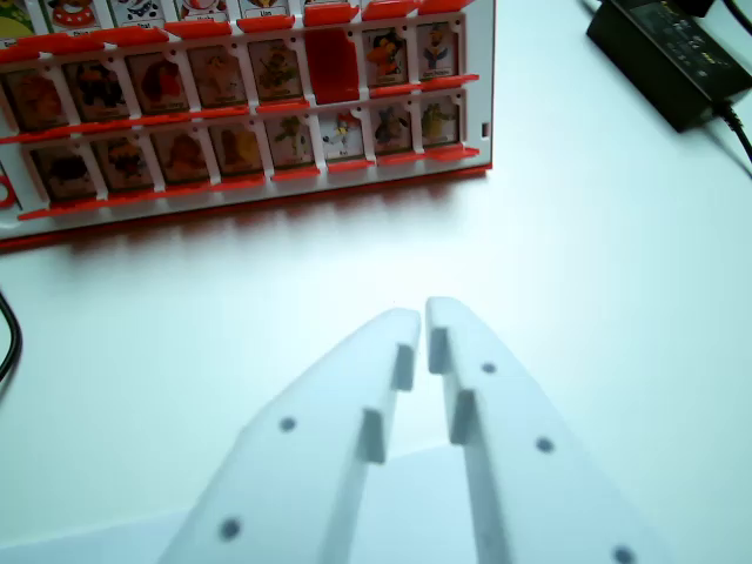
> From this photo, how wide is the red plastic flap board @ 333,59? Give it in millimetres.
26 millimetres
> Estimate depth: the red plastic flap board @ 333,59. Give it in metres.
0.228 metres
